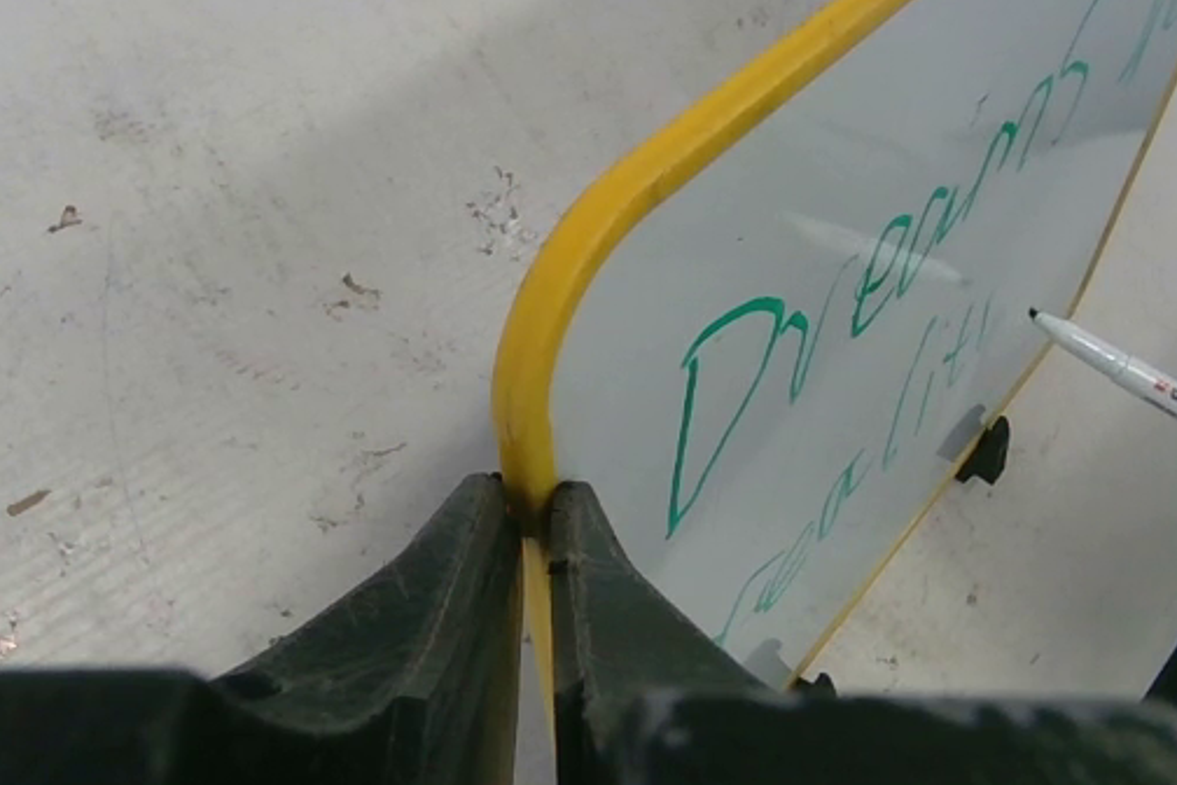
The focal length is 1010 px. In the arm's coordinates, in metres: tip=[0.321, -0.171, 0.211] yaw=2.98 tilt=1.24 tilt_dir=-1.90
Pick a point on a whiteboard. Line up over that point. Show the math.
Whiteboard: pixel (767, 353)
Where the gripper would land: (287, 615)
Gap right in the image ≈ 0.049 m
Gap up in the image ≈ 0.033 m
Image right, in the arm's axes = (cos(yaw), sin(yaw)) = (cos(2.98), sin(2.98)) = (-0.987, 0.161)
Image up, in the arm's axes = (-sin(yaw), cos(yaw)) = (-0.161, -0.987)
Move = gap right · image right + gap up · image up = 0.049 · (-0.987, 0.161) + 0.033 · (-0.161, -0.987) = (-0.054, -0.025) m
Goal = tip + move = (0.321, -0.171) + (-0.054, -0.025) = (0.267, -0.196) m
Length of the move = √((-0.054)² + (-0.025)²) = 0.060 m
Already lined up (within 0.02 m)? 0.060 ≥ 0.02, so no
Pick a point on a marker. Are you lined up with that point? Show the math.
Marker: pixel (1084, 346)
Where the gripper would land: (287, 615)
Gap right in the image ≈ 0.224 m
Gap up in the image ≈ 0.085 m
Image right, in the arm's axes = (cos(yaw), sin(yaw)) = (cos(2.98), sin(2.98)) = (-0.987, 0.161)
Image up, in the arm's axes = (-sin(yaw), cos(yaw)) = (-0.161, -0.987)
Move = gap right · image right + gap up · image up = 0.224 · (-0.987, 0.161) + 0.085 · (-0.161, -0.987) = (-0.235, -0.048) m
Goal = tip + move = (0.321, -0.171) + (-0.235, -0.048) = (0.086, -0.219) m
Length of the move = √((-0.235)² + (-0.048)²) = 0.240 m
Lined up (within 0.02 m)? 0.240 ≥ 0.02, so no
